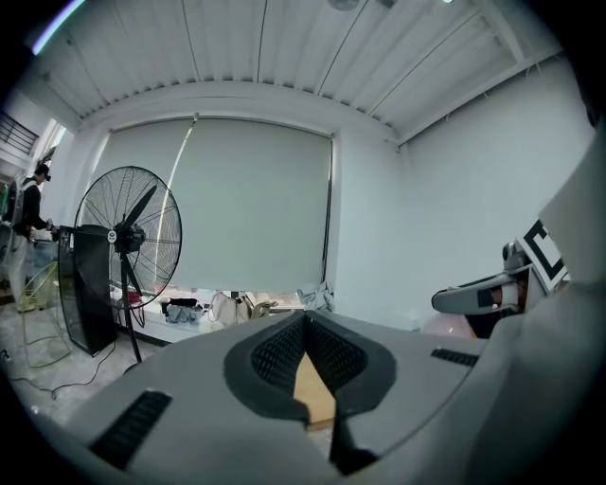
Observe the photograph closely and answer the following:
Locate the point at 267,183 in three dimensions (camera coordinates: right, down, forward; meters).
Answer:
(-0.364, -0.596, 1.389)

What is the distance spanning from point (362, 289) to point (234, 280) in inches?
50.28

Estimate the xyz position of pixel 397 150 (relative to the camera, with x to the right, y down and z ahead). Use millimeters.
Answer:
(1399, -1353, 1684)

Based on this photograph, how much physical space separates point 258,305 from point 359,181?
5.235 ft

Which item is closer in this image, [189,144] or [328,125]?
[189,144]

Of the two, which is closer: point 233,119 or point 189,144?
point 189,144

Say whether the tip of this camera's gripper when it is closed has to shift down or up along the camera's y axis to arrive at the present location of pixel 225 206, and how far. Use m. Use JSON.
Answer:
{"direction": "up", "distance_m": 0.385}

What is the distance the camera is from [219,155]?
1.248 m

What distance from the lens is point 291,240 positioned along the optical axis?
1445 millimetres

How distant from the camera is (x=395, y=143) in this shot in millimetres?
1604

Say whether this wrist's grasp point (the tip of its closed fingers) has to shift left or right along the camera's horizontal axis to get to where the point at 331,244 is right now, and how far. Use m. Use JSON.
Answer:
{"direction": "right", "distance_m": 0.290}

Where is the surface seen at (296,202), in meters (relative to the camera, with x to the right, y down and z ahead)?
(-0.064, -0.411, 1.473)

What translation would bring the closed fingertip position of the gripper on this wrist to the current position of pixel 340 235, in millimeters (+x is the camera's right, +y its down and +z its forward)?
(346, -108, 1212)

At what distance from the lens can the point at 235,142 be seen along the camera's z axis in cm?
129.5

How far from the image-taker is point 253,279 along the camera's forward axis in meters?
1.324

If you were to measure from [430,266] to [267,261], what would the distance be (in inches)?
69.51

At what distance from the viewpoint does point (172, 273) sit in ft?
1.930

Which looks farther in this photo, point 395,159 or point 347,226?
point 395,159

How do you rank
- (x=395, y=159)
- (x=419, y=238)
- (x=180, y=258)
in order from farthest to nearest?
(x=395, y=159), (x=419, y=238), (x=180, y=258)

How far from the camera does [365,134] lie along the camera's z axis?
1510 mm

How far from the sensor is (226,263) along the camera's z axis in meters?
1.255

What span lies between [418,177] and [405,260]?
3.569 ft

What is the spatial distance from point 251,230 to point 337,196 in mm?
933

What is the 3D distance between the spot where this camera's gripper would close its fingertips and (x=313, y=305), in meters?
1.128

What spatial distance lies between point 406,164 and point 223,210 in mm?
2349

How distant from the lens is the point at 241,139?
1.314 m

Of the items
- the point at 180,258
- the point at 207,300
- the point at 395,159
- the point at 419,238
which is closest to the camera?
the point at 180,258
